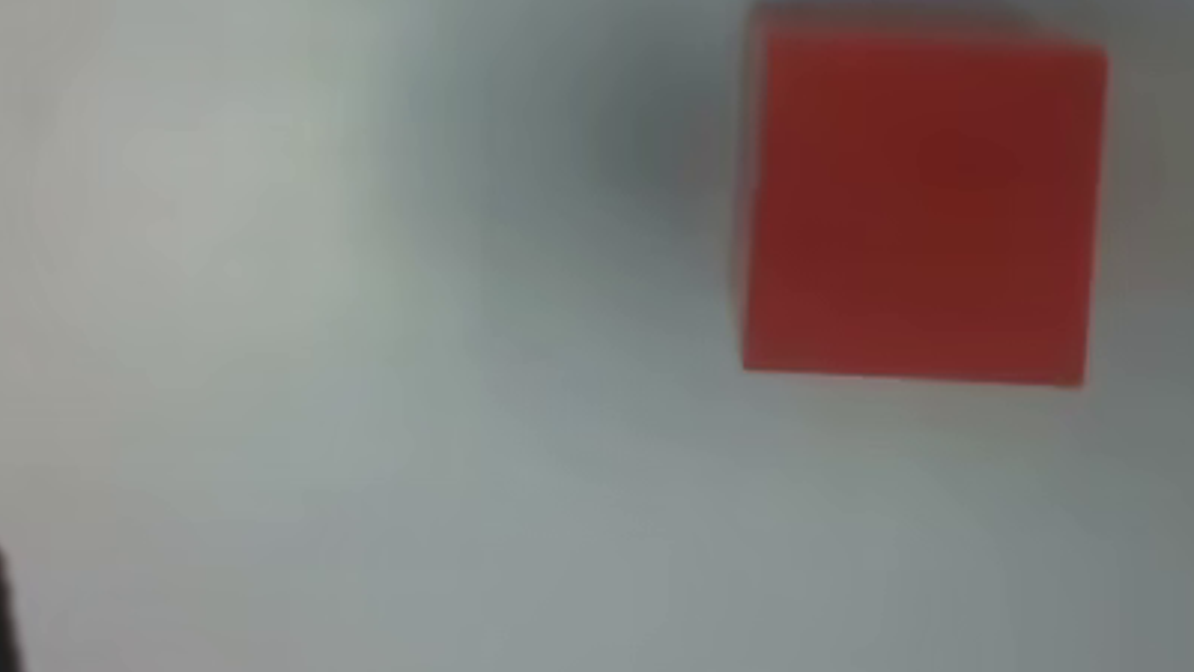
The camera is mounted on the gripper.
Input: Looking at the picture, what's the actual width of the cube located at column 926, row 198?
Output: Roughly 0.039 m.
Input: What depth would a depth sensor at the camera report for the cube located at column 926, row 198?
Output: Roughly 0.200 m.
